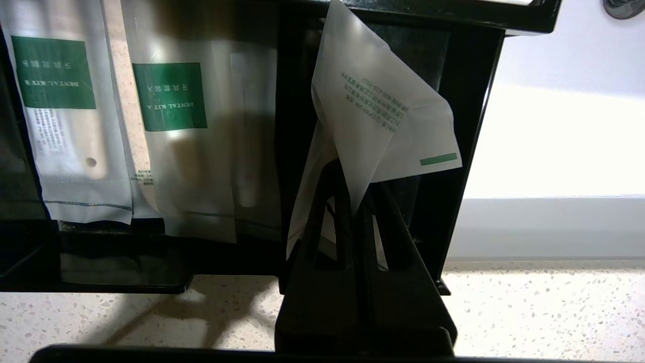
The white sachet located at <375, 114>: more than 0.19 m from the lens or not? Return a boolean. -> False
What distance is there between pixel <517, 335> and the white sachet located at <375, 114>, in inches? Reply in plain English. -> The distance from pixel <517, 335> to the white sachet located at <375, 114> is 9.7 in.
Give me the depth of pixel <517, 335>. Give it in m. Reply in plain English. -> Measured from the camera, pixel <517, 335> is 0.252 m away.
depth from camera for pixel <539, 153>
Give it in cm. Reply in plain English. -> The z-distance from the camera to pixel <539, 153> is 34.3 cm.
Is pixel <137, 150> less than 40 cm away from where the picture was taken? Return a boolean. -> True
